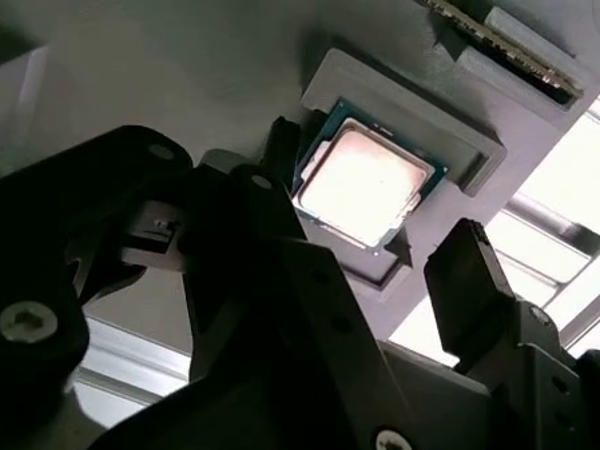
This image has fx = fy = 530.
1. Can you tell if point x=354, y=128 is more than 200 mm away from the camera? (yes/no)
no
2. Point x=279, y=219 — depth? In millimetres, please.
approximately 104 mm
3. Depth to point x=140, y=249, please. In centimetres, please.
approximately 10 cm
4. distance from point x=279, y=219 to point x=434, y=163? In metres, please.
approximately 0.06 m
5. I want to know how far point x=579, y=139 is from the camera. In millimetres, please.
approximately 160 mm
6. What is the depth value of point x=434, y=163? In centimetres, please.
approximately 15 cm
